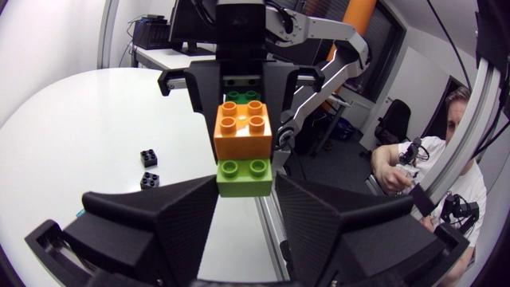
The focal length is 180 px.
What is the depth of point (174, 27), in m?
0.94
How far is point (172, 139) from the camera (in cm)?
44.4
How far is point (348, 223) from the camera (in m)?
0.04
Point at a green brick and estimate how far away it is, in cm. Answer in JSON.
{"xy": [245, 175], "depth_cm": 9.1}
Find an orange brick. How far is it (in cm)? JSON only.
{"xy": [243, 127], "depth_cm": 10.2}
